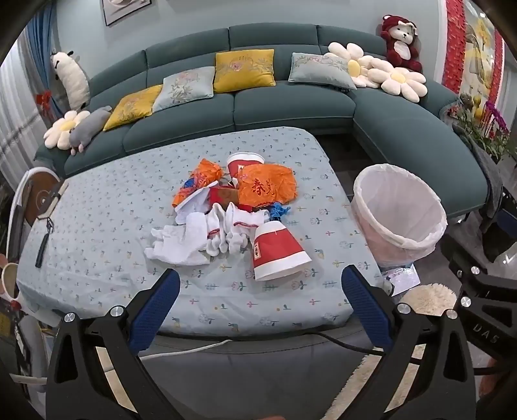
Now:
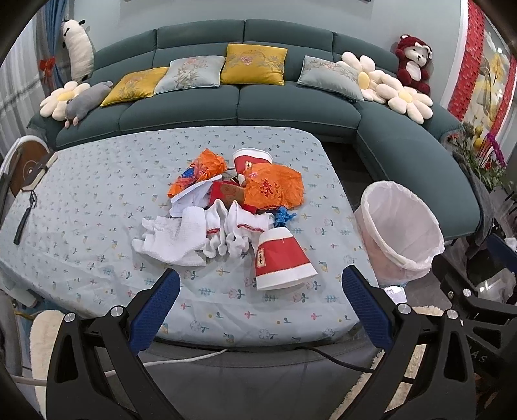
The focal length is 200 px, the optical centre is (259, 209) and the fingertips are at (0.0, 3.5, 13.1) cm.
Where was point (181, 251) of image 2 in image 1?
[186, 252]
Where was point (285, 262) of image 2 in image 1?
[279, 252]
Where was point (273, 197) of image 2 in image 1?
[266, 195]
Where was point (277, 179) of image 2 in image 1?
[269, 178]
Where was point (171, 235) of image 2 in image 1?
[178, 240]
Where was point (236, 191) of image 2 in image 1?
[231, 193]
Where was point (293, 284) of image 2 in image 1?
[289, 272]
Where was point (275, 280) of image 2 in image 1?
[271, 270]
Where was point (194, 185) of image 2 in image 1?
[193, 193]
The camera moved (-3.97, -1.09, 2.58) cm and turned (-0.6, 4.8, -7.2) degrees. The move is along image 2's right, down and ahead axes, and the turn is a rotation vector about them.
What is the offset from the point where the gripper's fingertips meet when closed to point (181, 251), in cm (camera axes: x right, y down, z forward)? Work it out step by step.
Match in image 1: (186, 252)
Lens distortion: small
With the camera's turn undone = (186, 252) rotated by (0.6, -4.8, 7.2) degrees = (162, 240)
Disparity in x = 162 - 181 = -19 px
Pixels from centre = 162 - 259 = -97 px
Depth = (focal length × move right - pixels from centre × move ahead) / disparity = (200 × (-3.97) - (-97) × 2.58) / (-19) = (-794 - (-250.26)) / (-19) = -543.74 / (-19) = 28.6 cm
Right of the camera ≈ -11.9 cm
Down from the camera ≈ 6.3 cm
From the fingertips = (right, down, depth) - fingertips = (-11.9, 6.3, 28.6) - (0.0, 3.5, 13.1) = (-11.9, 2.8, 15.5) cm
If I closed now, would that point be between the fingertips? no
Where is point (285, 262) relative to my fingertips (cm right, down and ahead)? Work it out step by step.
Match in image 1: (279, 252)
Lens distortion: small
With the camera's turn undone = (279, 252) rotated by (0.6, -4.8, 7.2) degrees = (257, 251)
Disparity in x = 257 - 285 = -28 px
Pixels from centre = 257 - 259 = -2 px
Depth = (focal length × move right - pixels from centre × move ahead) / disparity = (200 × (-3.97) - (-2) × 2.58) / (-28) = (-794 - (-5.16)) / (-28) = -788.84 / (-28) = 28.2 cm
Right of the camera ≈ 3.8 cm
Down from the camera ≈ 7.6 cm
From the fingertips = (right, down, depth) - fingertips = (3.8, 7.6, 28.2) - (0.0, 3.5, 13.1) = (3.8, 4.1, 15.1) cm
If I closed now, would that point be between the fingertips? no
